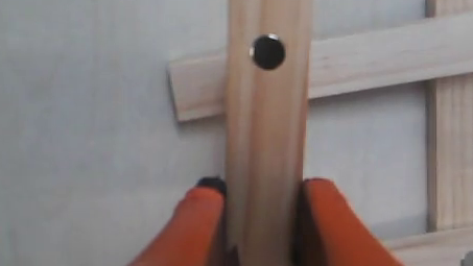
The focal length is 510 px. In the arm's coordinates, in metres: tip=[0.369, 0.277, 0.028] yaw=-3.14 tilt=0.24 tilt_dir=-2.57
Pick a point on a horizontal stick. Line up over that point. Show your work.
Horizontal stick: at (455, 44)
Spot straight below the gripper: (265, 215)
Error right in the image ≈ 0.068 m
Error up in the image ≈ 0.034 m
Image right, in the arm's axes = (cos(yaw), sin(yaw)) = (cos(-3.14), sin(-3.14)) = (-1.000, -0.002)
Image up, in the arm's axes = (-sin(yaw), cos(yaw)) = (0.002, -1.000)
Move = error right × image right + error up × image up = 0.068 × (-1.000, -0.002) + 0.034 × (0.002, -1.000) = (-0.068, -0.034) m
Target = tip + move = (0.369, 0.277) + (-0.068, -0.034) = (0.301, 0.243) m
Length of the move = √((-0.068)² + (-0.034)²) = 0.076 m
Lined up before the move (within 0.02 m)? 0.076 ≥ 0.02, so no
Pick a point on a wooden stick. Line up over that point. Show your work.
Wooden stick: at (270, 1)
Spot straight below the gripper: (265, 215)
Error right in the image ≈ -0.004 m
Error up in the image ≈ 0.051 m
Image right, in the arm's axes = (cos(yaw), sin(yaw)) = (cos(-3.14), sin(-3.14)) = (-1.000, -0.002)
Image up, in the arm's axes = (-sin(yaw), cos(yaw)) = (0.002, -1.000)
Move = error right × image right + error up × image up = -0.004 × (-1.000, -0.002) + 0.051 × (0.002, -1.000) = (0.004, -0.051) m
Target = tip + move = (0.369, 0.277) + (0.004, -0.051) = (0.373, 0.226) m
Length of the move = √(0.004² + (-0.051)²) = 0.051 m
Lined up before the move (within 0.02 m)? 0.051 ≥ 0.02, so no
